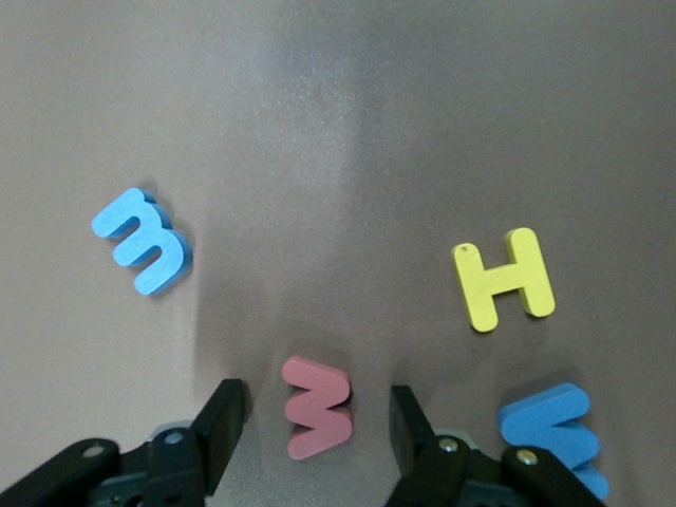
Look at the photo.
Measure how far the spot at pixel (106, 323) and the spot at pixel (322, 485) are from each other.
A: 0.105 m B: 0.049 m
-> A
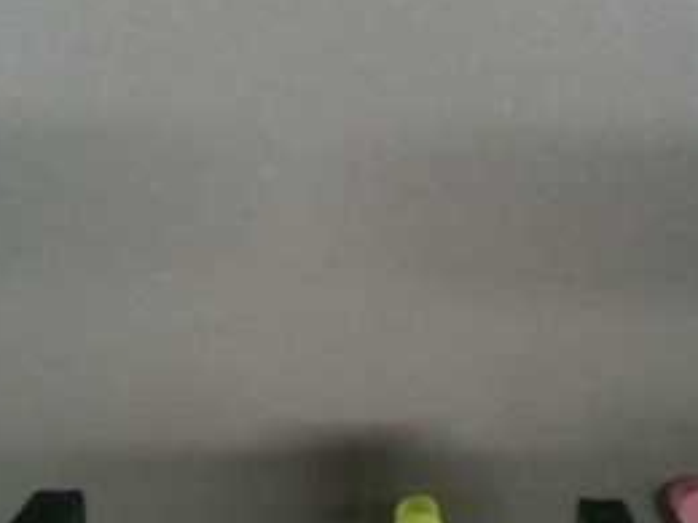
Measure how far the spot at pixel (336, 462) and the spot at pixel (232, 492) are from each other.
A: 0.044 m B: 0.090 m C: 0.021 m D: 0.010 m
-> C
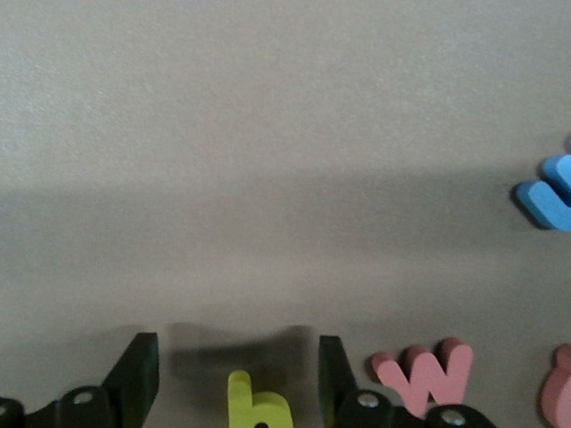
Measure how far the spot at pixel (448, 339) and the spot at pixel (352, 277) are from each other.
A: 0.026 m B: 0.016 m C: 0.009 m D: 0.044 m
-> D
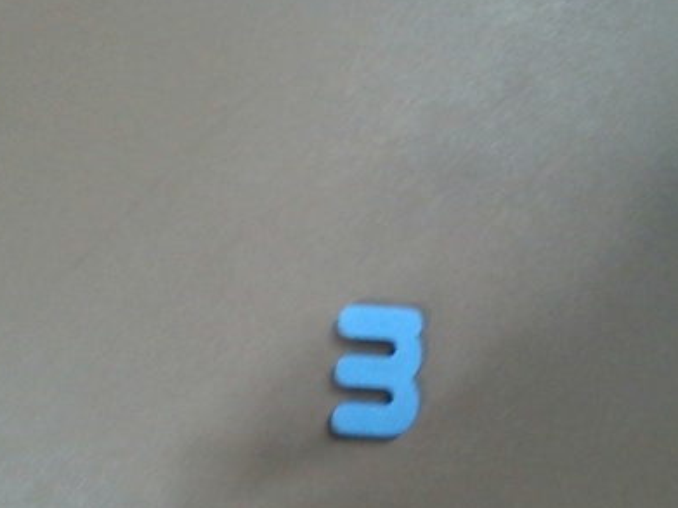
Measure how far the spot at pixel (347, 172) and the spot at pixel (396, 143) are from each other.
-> 0.017 m.
